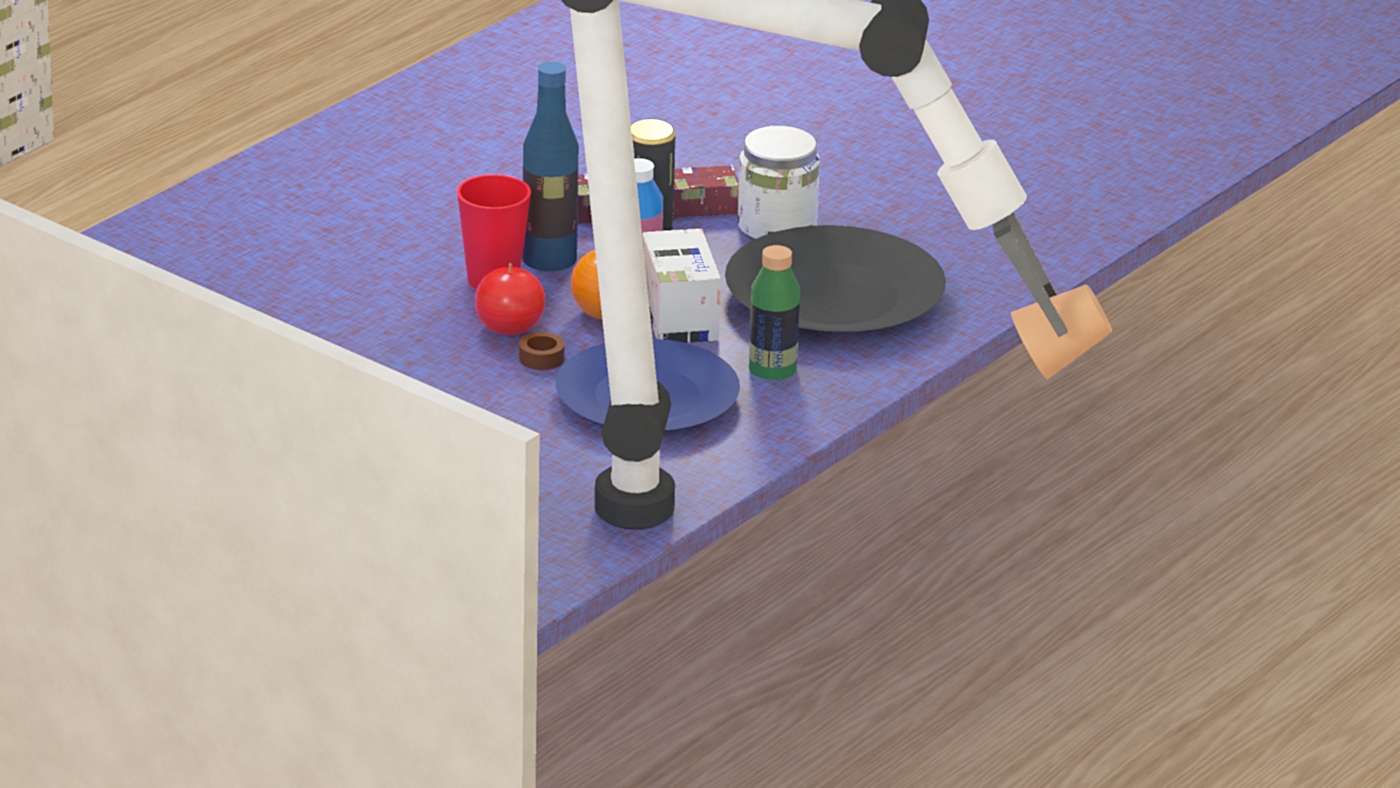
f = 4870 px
Q1. What's the range from the camera to the plate located at [846, 276]?
1. 2036 cm 2. 1036 cm 3. 527 cm
A1. 3. 527 cm

Q2. The box located at [682, 286] is how far from the point at [706, 407]?
1. 4 cm 2. 8 cm 3. 16 cm
A2. 3. 16 cm

Q3. How far back from the lens is the point at [706, 407]?
1. 133 cm 2. 322 cm 3. 501 cm 4. 206 cm
A3. 3. 501 cm

Q4. What distance separates the bottle located at [774, 317] from the camera?
1. 5260 cm 2. 504 cm 3. 1102 cm 4. 2408 cm
A4. 2. 504 cm

Q5. Give me the range from the camera to the box located at [682, 286].
1. 58 cm 2. 120 cm 3. 248 cm 4. 511 cm
A5. 4. 511 cm

Q6. Compute the depth of the point at [760, 278] in camera coordinates.
1. 831 cm 2. 504 cm
A6. 2. 504 cm

Q7. Distance of the point at [748, 527] from camera < 1200 cm?
1. Yes 2. No
A7. 1. Yes

Q8. Work out how far the bottle located at [774, 317] is from the plate located at [846, 276].
1. 25 cm 2. 12 cm
A8. 1. 25 cm

